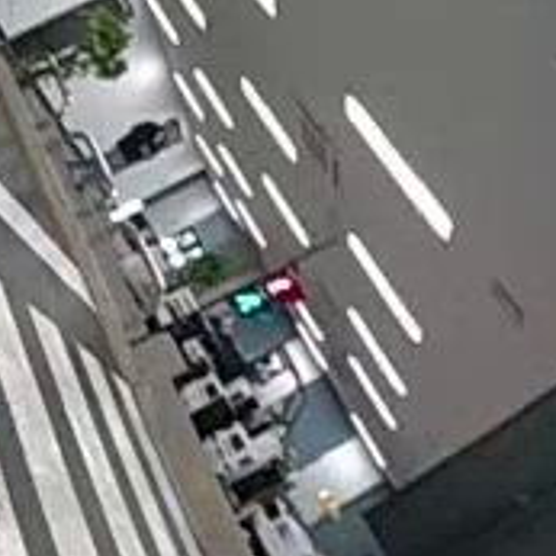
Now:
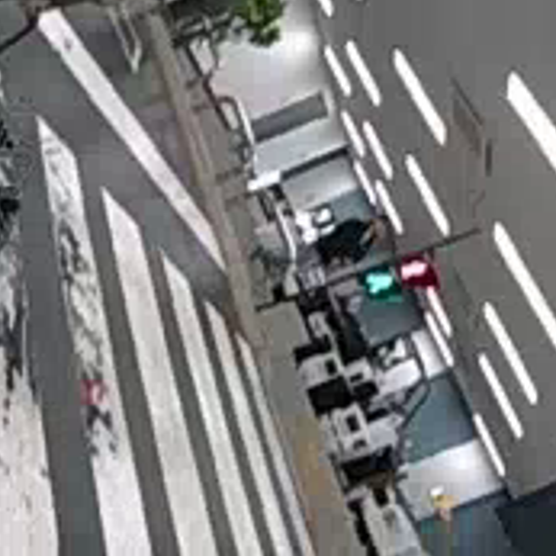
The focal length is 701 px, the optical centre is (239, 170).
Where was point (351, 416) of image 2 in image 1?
[235, 435]
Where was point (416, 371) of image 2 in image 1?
[292, 380]
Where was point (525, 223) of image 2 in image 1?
[375, 230]
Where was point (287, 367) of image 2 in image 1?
[168, 397]
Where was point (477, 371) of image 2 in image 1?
[349, 372]
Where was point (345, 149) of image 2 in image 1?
[204, 171]
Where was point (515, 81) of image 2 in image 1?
[352, 101]
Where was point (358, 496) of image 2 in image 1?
[249, 513]
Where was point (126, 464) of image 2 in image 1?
[12, 531]
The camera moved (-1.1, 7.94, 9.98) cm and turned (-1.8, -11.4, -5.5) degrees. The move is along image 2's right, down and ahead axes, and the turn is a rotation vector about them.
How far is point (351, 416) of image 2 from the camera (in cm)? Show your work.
Match in image 1: (235, 435)
Lens distortion: small
Without the rotation = (235, 435) rotated by (1.8, 11.4, 5.5) degrees = (350, 419)
Shift in y = 419 - 416 = 3 px, too small to triangulate
Depth by eye: about 891.5 cm
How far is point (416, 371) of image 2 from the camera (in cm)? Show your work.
Match in image 1: (292, 380)
Lens distortion: small
Without the rotation = (292, 380) rotated by (1.8, 11.4, 5.5) degrees = (415, 374)
Shift in y = 374 - 371 = 3 px, too small to triangulate
Depth by eye: about 1119.0 cm
